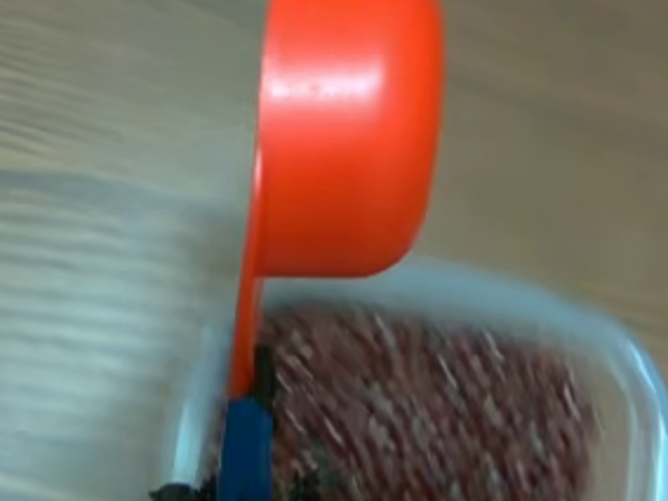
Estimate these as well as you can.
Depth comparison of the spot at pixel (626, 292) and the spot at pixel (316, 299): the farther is the spot at pixel (626, 292).
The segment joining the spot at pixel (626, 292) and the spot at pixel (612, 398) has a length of 8 cm.
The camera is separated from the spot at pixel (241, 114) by 32 cm.
